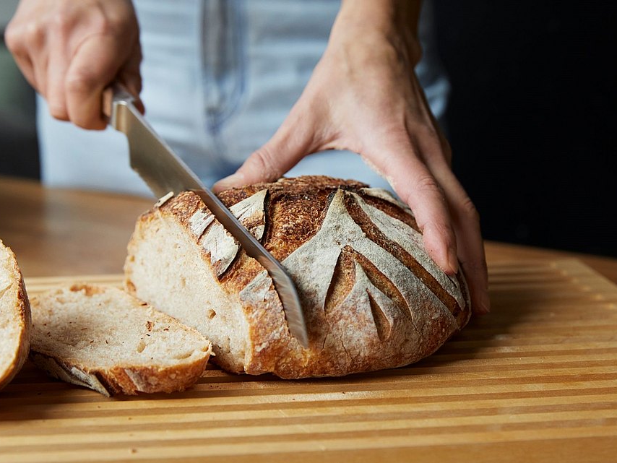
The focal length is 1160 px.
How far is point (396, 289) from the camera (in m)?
0.66
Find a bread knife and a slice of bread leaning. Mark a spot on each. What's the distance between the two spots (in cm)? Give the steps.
Bread knife: at (184, 180), depth ~ 72.2 cm
Slice of bread leaning: at (113, 342), depth ~ 67.0 cm
Offset in the image plane ~ 10.2 cm
Depth offset = 72.2 - 67.0 = 5.2 cm
Total distance = sqrt(offset in the image plane**2 + depth offset**2) = sqrt(10.2**2 + 5.2**2) = 11.4 cm
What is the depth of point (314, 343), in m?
0.64
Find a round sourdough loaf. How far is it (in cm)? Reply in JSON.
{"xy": [324, 267], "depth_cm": 65.8}
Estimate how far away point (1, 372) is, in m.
0.61
